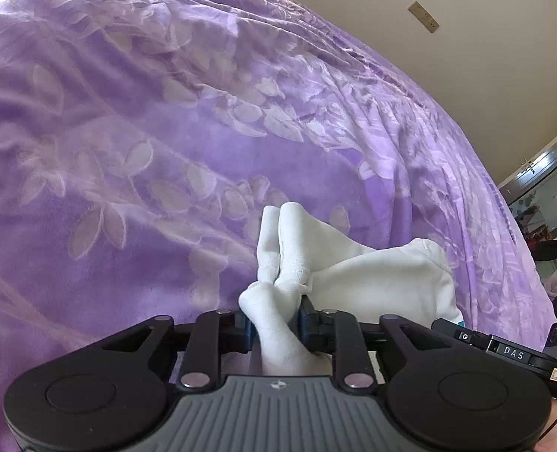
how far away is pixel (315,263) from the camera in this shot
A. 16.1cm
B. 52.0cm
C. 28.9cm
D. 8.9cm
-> A. 16.1cm
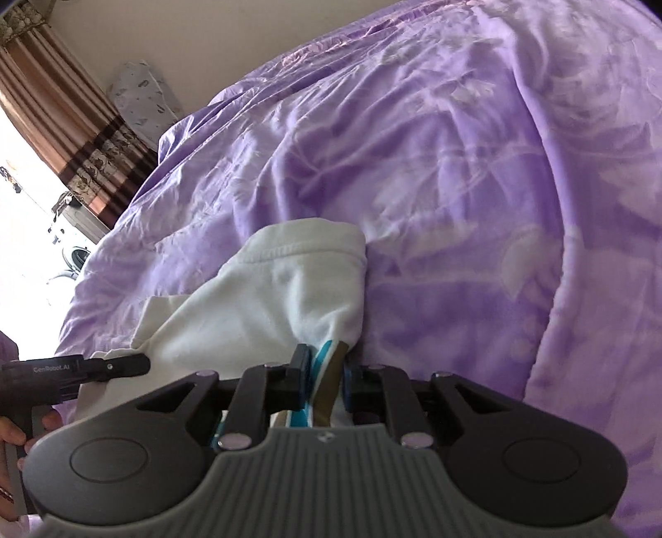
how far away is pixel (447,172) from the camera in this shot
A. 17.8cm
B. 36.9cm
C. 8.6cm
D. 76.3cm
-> A. 17.8cm
